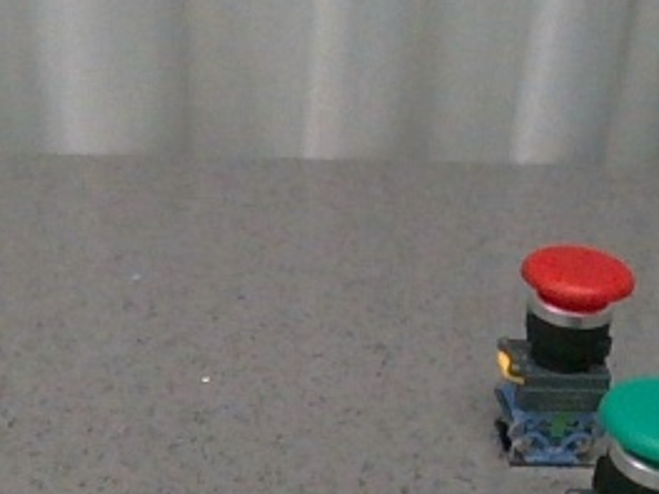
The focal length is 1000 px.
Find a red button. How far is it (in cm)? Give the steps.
Location: (572, 278)
Endpoints: (527, 279), (632, 279)
Size in the image = 632 - 527 = 105 px
Actual size ≈ 3.4 cm
Depth = focal length * actual size / size in the image = 1000 * 3.4 / 105 = 32.4 cm
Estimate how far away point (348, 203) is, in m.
0.599
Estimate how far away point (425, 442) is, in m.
0.379
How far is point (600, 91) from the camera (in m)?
0.653
